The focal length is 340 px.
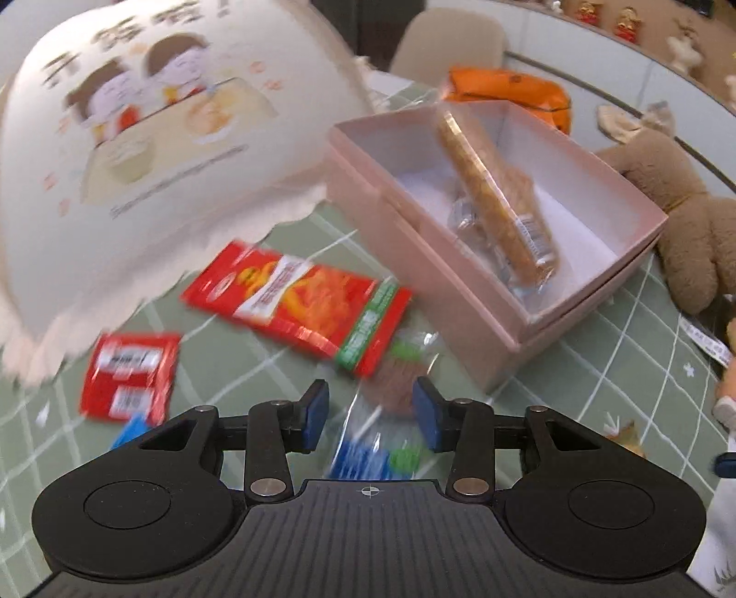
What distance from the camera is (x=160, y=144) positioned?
0.205 meters

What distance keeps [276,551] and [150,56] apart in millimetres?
316

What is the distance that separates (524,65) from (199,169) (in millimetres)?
1123

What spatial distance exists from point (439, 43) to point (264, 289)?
117.4cm

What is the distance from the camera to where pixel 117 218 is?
20.1cm

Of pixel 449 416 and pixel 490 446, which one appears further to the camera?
pixel 449 416

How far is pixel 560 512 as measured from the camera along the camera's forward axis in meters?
0.049

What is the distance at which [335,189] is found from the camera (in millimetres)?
257

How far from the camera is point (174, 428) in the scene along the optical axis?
76 mm

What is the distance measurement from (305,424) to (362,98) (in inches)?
11.50

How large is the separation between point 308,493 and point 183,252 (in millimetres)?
227

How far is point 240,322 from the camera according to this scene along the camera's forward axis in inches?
7.70

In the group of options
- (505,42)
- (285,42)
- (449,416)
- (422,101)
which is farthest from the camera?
(505,42)

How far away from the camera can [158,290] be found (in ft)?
0.710

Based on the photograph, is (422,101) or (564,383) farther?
(422,101)

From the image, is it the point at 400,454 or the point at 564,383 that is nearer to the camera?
the point at 400,454

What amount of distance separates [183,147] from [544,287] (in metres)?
0.284

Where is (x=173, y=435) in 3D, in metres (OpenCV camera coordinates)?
(-0.052, 0.035, 0.076)

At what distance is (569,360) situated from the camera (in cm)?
18.9

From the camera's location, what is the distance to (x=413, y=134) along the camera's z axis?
258 millimetres

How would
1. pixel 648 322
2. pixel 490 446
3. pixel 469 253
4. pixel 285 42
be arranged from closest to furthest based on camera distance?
pixel 490 446 → pixel 469 253 → pixel 648 322 → pixel 285 42

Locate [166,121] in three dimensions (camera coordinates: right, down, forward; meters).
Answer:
(-0.156, -0.139, 0.202)

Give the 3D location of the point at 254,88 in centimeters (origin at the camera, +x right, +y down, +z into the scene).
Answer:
(-9.4, -17.6, 23.1)
